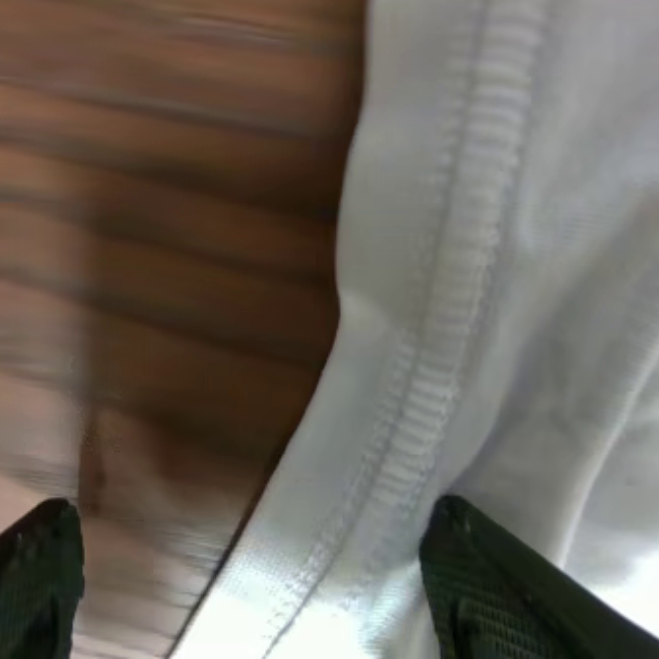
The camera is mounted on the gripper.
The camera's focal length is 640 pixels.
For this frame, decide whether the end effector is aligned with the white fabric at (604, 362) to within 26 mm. No
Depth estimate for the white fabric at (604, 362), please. 92 mm
